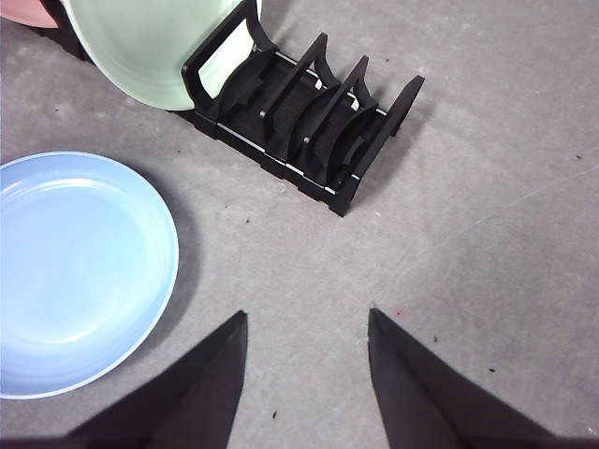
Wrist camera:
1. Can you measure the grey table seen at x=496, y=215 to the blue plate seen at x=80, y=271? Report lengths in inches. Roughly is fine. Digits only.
15
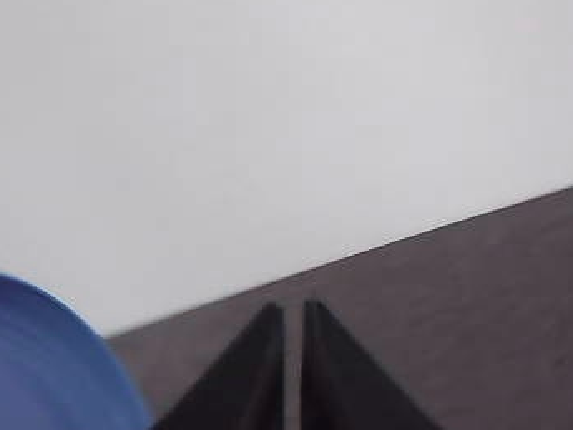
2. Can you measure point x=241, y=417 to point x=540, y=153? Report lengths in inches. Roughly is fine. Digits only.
27
